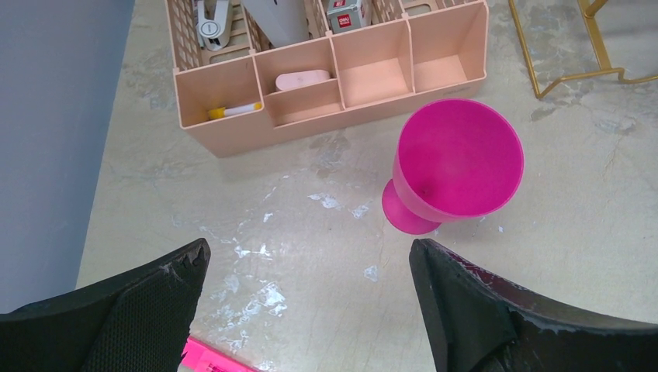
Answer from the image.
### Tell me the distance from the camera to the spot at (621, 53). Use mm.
411 mm

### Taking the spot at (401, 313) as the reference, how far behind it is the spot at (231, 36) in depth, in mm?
87 mm

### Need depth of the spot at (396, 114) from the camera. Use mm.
402 mm

